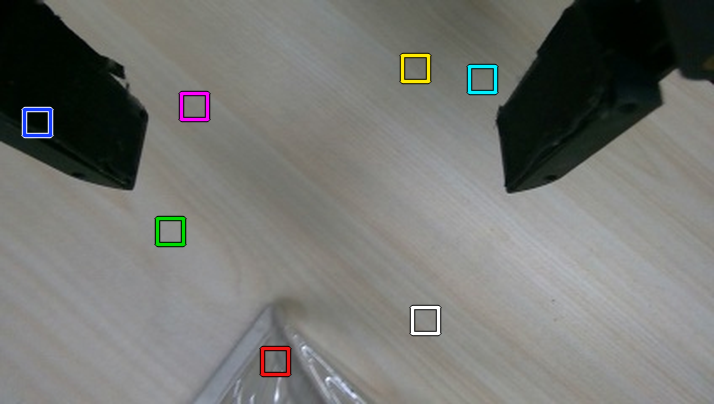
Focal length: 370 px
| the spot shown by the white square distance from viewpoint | 178 millimetres |
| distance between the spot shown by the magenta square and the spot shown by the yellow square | 117 millimetres |
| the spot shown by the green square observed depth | 178 millimetres |
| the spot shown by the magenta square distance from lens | 188 millimetres |
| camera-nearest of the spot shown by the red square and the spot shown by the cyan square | the spot shown by the red square |
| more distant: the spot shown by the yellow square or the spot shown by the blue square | the spot shown by the yellow square |
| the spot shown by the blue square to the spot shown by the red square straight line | 141 millimetres |
